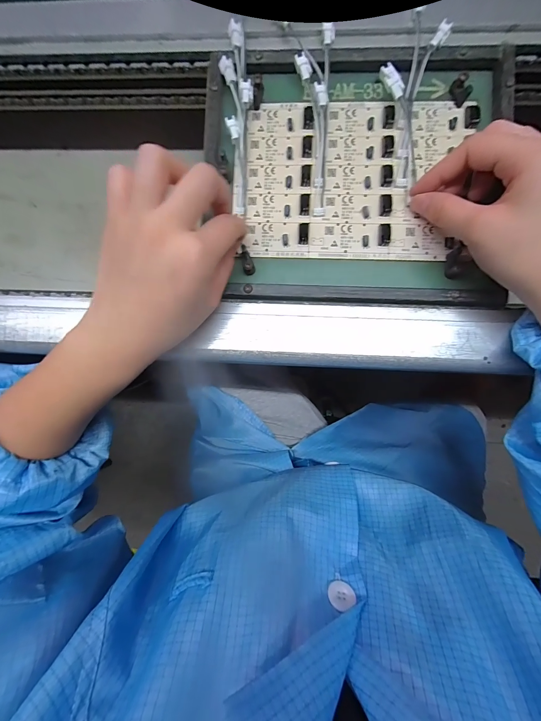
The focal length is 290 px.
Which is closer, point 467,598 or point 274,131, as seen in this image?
point 467,598

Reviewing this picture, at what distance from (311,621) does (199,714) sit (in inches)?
3.14

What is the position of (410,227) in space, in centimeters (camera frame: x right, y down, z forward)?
(11.3, -10.7, 23.5)

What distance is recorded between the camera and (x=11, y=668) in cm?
16.4

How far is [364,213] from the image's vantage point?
0.236 metres

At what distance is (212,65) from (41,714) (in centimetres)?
42.8

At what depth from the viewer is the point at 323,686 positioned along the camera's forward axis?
154 mm

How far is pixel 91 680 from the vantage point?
0.522ft

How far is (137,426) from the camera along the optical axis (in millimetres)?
1009

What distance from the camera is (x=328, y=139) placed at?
239 millimetres

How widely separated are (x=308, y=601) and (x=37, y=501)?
20.4cm

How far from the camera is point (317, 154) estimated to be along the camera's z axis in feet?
0.773

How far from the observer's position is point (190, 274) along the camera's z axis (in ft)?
0.563

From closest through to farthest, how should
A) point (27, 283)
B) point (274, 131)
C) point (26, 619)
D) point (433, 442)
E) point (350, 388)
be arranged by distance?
point (26, 619)
point (274, 131)
point (27, 283)
point (433, 442)
point (350, 388)

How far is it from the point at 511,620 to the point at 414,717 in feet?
0.266

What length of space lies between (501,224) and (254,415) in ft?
1.171

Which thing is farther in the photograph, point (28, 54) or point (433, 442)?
point (433, 442)

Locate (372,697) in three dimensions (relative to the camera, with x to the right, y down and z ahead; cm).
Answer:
(5.5, 18.1, 15.6)

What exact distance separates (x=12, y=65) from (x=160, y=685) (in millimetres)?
479

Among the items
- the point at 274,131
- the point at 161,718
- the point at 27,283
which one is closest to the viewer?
the point at 161,718

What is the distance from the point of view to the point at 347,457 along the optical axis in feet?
1.347

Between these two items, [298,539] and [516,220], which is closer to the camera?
[516,220]

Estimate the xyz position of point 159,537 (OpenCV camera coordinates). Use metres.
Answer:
(-0.094, 0.150, 0.246)
